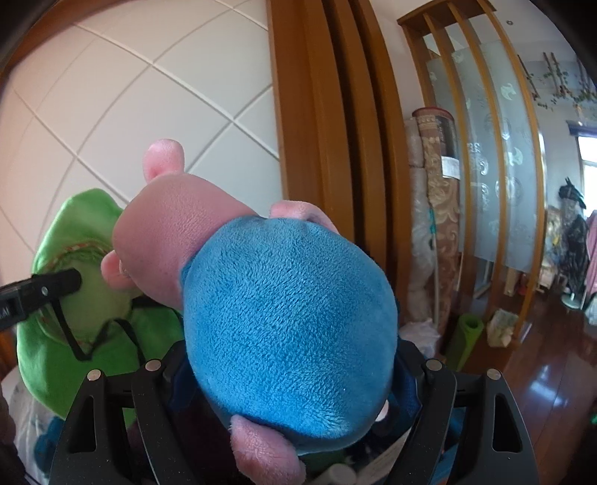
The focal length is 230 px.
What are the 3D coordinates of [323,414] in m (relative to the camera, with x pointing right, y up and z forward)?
(0.009, -0.047, 0.055)

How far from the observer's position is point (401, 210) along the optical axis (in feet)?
2.452

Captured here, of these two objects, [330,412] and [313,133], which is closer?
[330,412]

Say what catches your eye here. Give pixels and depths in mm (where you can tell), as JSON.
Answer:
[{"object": "pink pig plush", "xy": [287, 317], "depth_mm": 64}, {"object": "green plush toy", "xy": [85, 283]}]

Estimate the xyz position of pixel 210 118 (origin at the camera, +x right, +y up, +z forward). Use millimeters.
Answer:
(-264, 430, 598)

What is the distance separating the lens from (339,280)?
0.073m

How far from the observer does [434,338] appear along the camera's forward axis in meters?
0.727

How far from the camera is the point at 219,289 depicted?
71 millimetres

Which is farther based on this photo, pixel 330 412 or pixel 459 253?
pixel 459 253

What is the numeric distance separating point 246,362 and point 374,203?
0.725 m

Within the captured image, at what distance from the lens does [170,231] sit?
0.088 meters

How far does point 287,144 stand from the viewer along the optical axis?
0.604 metres

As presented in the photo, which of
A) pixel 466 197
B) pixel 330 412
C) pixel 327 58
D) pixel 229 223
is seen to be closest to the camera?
pixel 330 412

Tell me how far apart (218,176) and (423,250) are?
784mm

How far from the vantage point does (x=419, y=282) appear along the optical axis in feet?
2.777

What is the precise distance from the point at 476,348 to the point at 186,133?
58.82 inches

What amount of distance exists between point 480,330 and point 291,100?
47.70 inches

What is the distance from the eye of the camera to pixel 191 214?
0.300 ft
